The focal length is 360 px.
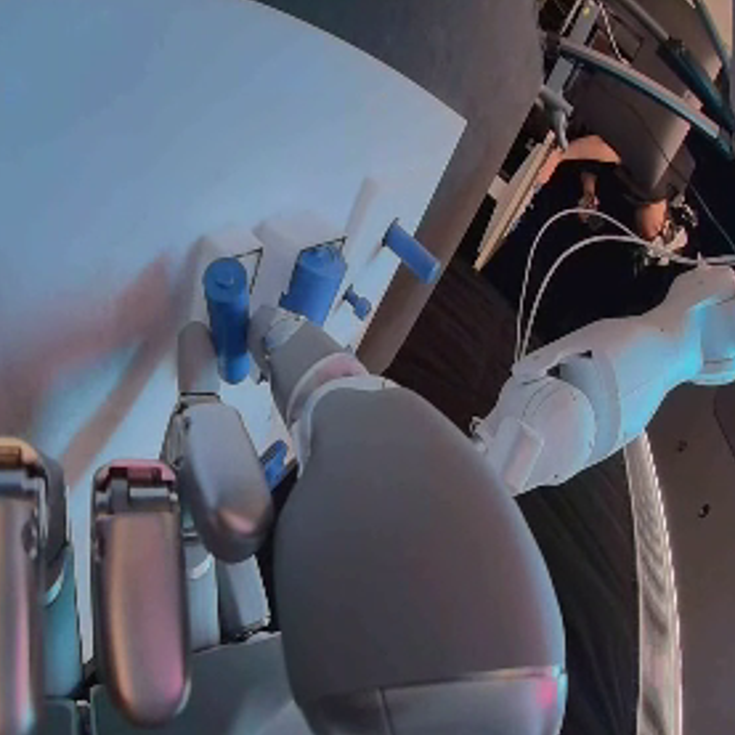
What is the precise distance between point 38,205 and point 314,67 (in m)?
0.100

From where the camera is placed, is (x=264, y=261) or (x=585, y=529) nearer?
(x=264, y=261)

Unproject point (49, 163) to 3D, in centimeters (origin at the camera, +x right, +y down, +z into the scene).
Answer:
(-6.6, -4.0, 5.3)

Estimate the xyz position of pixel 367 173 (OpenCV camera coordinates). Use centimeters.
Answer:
(0.3, -8.7, 19.5)

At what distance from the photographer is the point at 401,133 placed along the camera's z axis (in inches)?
8.16

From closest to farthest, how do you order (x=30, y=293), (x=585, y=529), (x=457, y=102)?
(x=30, y=293) → (x=457, y=102) → (x=585, y=529)

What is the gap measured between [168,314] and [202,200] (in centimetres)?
3.7

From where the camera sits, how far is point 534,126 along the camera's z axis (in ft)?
4.540

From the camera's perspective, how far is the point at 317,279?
5.81 inches

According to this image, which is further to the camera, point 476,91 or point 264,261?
point 476,91

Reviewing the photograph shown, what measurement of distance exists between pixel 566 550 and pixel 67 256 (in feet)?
6.141

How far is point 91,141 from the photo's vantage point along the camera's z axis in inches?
2.39

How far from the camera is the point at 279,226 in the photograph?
0.465 ft

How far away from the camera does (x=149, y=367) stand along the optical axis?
120mm

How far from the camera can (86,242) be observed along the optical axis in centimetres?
7.2

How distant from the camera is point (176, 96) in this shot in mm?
76

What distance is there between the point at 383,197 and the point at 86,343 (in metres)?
0.193

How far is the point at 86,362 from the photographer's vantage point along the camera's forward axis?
0.089 m

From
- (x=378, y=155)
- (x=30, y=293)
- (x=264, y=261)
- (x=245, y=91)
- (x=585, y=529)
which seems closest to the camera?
(x=30, y=293)

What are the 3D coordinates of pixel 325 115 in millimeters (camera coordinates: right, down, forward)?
(-13, -83, 136)

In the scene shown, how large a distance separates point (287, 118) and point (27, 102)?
3.50 inches

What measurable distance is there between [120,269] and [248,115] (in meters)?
0.056

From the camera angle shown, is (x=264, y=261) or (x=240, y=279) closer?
(x=240, y=279)
